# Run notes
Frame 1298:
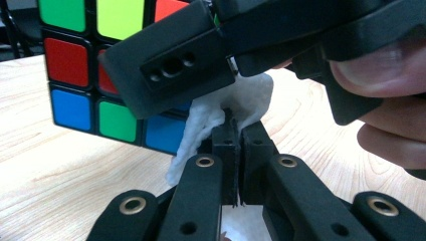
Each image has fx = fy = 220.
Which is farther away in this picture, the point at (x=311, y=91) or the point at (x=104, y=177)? The point at (x=311, y=91)
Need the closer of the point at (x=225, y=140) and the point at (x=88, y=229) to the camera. The point at (x=225, y=140)
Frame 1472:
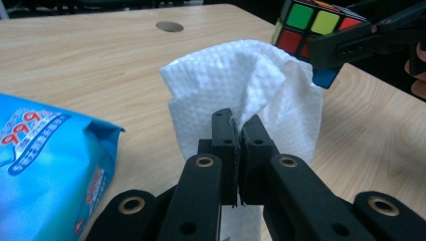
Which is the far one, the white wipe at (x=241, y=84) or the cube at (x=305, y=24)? The cube
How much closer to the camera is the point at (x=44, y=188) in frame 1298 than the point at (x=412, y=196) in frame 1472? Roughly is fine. 3 centimetres
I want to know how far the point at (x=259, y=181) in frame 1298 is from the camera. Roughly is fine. 9 centimetres
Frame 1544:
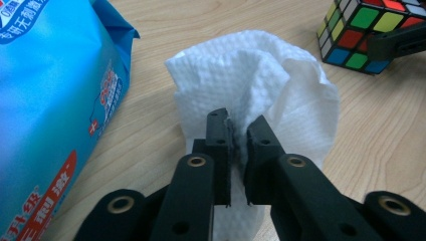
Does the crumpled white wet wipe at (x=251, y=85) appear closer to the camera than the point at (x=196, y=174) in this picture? No
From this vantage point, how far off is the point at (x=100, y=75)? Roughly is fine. 9 centimetres
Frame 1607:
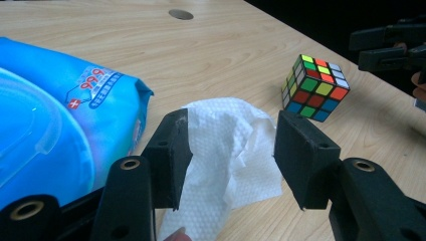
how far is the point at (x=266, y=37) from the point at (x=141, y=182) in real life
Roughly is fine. 45 centimetres
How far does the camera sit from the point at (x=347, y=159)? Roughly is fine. 7 centimetres
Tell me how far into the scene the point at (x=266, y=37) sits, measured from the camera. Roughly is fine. 45 centimetres
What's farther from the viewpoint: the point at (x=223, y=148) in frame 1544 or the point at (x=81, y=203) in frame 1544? The point at (x=81, y=203) in frame 1544
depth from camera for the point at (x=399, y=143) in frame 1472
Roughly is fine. 27 centimetres
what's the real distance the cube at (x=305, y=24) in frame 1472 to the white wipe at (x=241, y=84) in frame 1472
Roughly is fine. 10 centimetres
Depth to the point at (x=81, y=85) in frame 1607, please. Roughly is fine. 15 centimetres
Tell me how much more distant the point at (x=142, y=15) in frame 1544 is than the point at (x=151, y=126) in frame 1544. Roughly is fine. 7 centimetres
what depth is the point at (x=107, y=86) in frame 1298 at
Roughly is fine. 6 centimetres
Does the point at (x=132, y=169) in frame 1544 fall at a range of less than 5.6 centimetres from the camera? No
